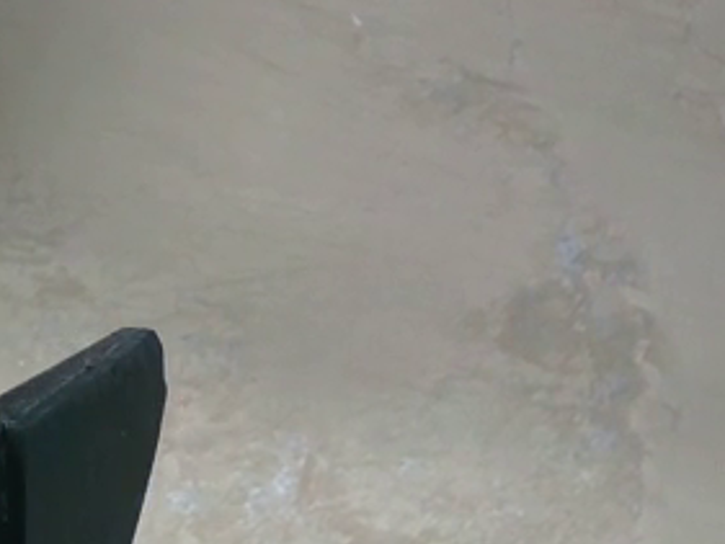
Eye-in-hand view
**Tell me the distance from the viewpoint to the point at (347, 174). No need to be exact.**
Approximately 51 cm

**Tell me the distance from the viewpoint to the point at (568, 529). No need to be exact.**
Approximately 45 cm

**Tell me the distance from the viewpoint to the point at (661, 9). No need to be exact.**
Approximately 60 cm

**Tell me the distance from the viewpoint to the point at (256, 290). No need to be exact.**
Approximately 48 cm

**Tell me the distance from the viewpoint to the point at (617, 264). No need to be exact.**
Approximately 51 cm

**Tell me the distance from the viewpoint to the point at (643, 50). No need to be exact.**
Approximately 58 cm

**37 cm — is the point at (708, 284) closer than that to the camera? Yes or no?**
No

